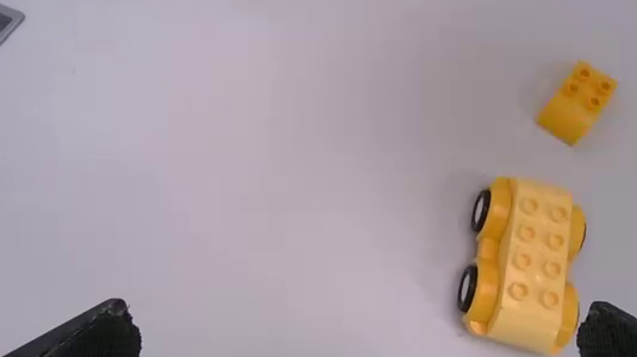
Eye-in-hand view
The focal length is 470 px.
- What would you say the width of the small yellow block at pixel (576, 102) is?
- ~32 millimeters
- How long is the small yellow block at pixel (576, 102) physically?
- ~54 millimeters
